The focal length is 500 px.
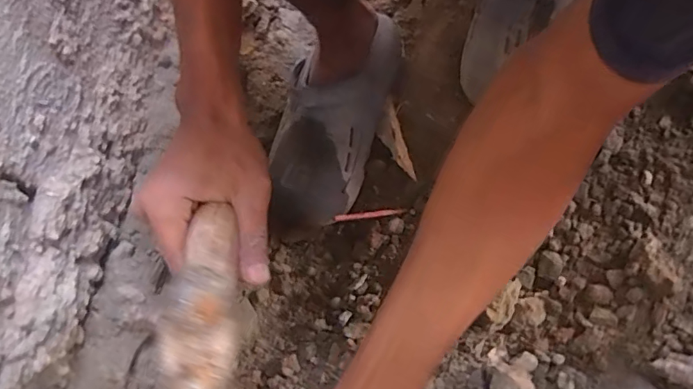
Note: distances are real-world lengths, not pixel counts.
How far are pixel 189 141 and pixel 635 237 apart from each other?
1.249 feet

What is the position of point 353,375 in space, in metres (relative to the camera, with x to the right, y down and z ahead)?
(0.005, 0.128, 0.344)

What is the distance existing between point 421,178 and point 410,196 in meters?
0.023

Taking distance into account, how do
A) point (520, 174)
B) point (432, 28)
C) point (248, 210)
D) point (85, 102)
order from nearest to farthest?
point (520, 174) < point (248, 210) < point (85, 102) < point (432, 28)

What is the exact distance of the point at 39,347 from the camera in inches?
14.49

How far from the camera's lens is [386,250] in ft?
1.718

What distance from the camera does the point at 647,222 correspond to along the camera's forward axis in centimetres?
42.7

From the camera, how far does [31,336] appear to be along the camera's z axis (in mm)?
363

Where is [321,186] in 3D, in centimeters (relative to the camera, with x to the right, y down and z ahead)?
(-2.6, -0.8, 53.9)

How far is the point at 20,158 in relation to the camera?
34.0 cm

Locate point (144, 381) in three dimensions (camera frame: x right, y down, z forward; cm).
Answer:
(-18.8, 17.6, 46.8)

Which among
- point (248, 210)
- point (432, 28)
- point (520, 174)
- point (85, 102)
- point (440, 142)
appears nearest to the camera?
point (520, 174)

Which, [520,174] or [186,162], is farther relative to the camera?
[186,162]

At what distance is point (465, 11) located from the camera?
0.567 m

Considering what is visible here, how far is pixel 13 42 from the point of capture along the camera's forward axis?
12.94 inches

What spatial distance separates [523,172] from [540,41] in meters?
0.083

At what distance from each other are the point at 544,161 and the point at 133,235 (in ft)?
1.185

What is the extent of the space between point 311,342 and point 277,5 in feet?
1.443

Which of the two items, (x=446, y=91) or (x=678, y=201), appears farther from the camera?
(x=446, y=91)

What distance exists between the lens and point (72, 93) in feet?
1.264

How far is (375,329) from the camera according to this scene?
34.6 cm

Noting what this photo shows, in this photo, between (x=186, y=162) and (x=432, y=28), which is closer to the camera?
(x=186, y=162)

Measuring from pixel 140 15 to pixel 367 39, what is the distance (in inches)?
9.32
